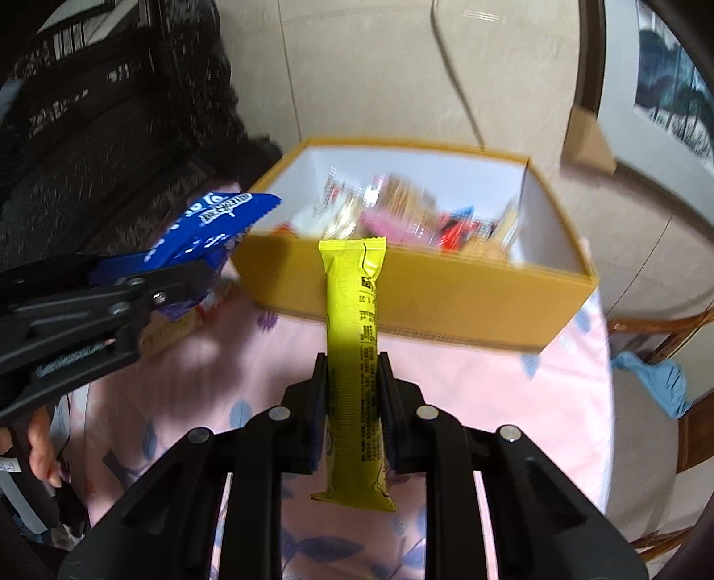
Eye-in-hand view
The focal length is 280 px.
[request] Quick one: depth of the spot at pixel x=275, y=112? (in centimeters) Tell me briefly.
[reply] In this image, the depth of the spot at pixel x=275, y=112 is roughly 42.6 cm.
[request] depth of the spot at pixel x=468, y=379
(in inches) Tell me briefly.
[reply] The spot at pixel x=468, y=379 lies at roughly 9.5 in from the camera.
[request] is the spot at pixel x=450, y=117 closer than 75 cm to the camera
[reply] Yes
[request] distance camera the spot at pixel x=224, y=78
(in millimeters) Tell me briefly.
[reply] From the viewpoint of this photo, the spot at pixel x=224, y=78 is 311 mm away.
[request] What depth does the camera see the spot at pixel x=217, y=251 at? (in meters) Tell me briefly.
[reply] In camera coordinates, the spot at pixel x=217, y=251 has a depth of 0.118 m.
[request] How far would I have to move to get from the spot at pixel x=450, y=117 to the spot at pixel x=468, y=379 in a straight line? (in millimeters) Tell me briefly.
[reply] The distance from the spot at pixel x=450, y=117 to the spot at pixel x=468, y=379 is 384 mm.
